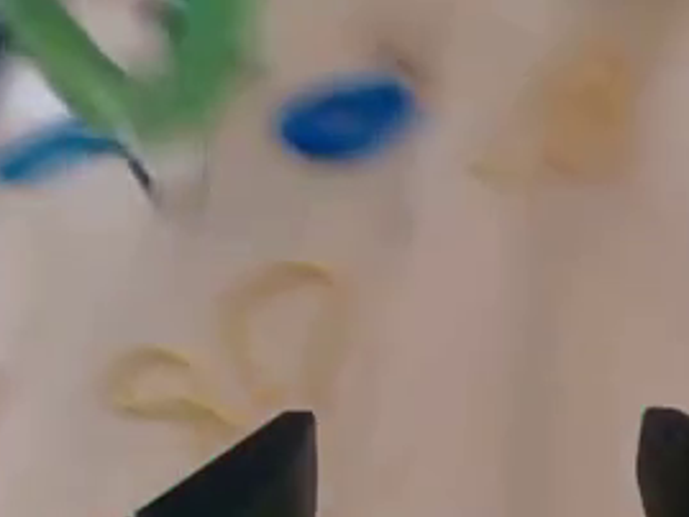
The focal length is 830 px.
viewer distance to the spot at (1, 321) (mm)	352
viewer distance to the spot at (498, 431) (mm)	277
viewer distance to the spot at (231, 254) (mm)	349
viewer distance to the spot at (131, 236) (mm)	366
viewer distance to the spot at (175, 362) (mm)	321
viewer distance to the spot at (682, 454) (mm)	89
